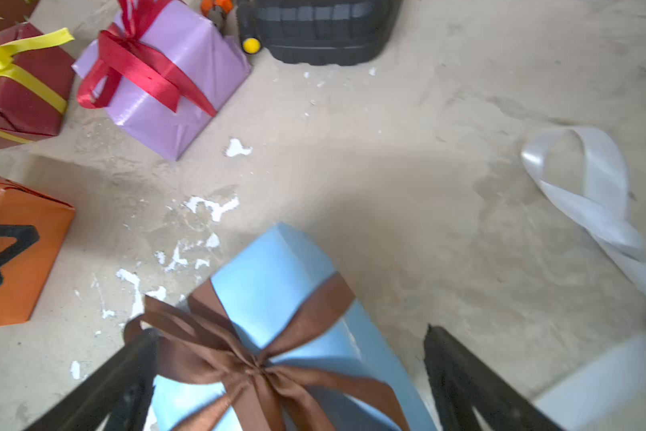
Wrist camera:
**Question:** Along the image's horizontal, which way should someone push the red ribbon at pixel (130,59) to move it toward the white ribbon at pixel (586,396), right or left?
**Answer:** right

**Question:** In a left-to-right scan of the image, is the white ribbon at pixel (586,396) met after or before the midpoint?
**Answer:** after

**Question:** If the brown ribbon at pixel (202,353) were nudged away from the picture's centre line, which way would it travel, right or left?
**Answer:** left

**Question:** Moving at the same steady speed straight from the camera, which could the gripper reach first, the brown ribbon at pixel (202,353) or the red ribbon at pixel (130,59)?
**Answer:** the brown ribbon

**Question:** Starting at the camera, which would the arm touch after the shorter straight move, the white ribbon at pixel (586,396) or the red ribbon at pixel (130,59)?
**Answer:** the white ribbon

